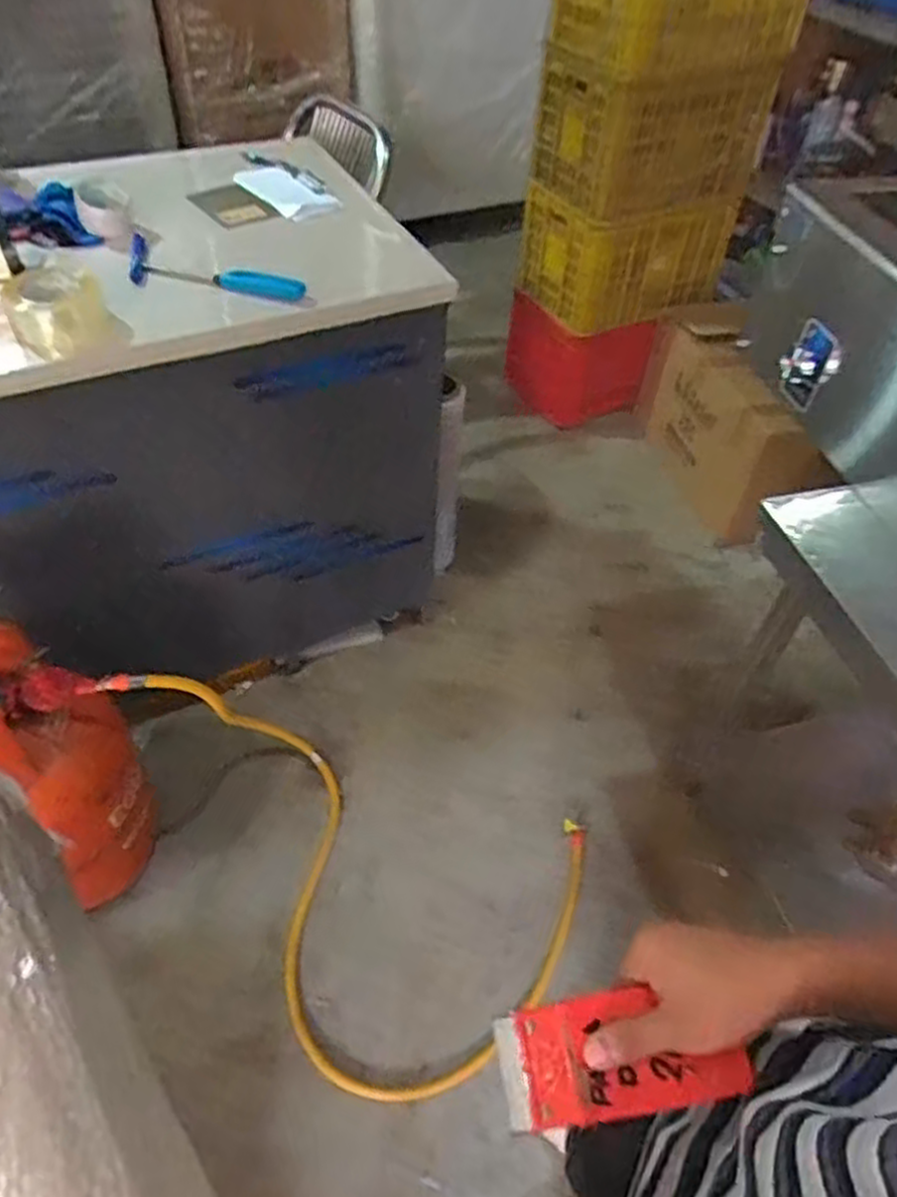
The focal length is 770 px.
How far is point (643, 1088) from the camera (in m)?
0.489
